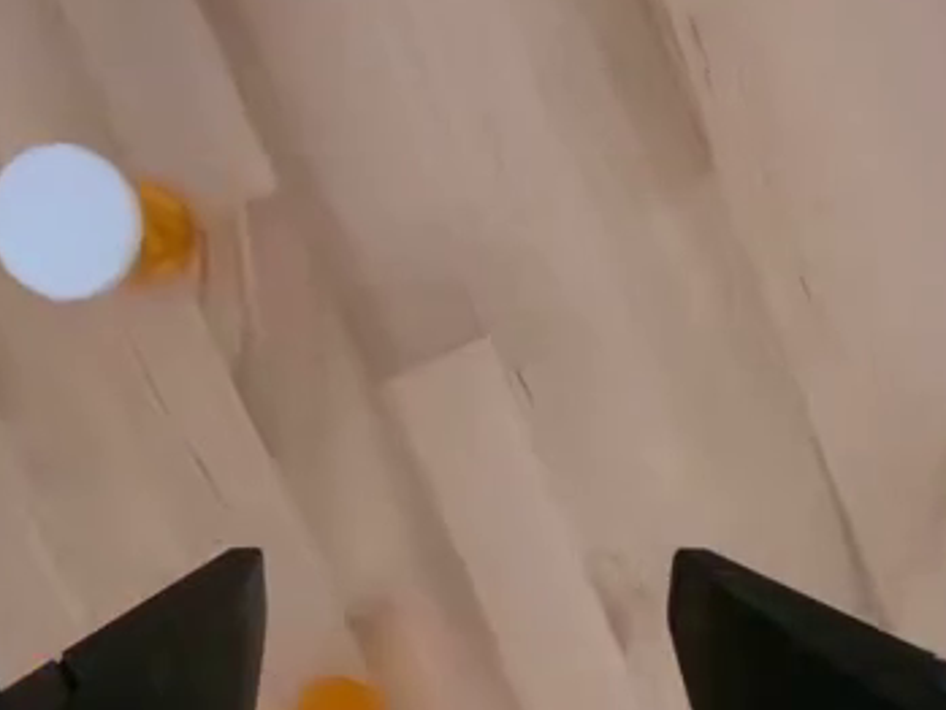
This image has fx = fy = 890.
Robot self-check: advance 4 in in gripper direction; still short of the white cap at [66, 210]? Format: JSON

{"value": true}

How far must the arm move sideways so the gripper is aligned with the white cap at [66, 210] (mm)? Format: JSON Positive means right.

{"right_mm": -106}

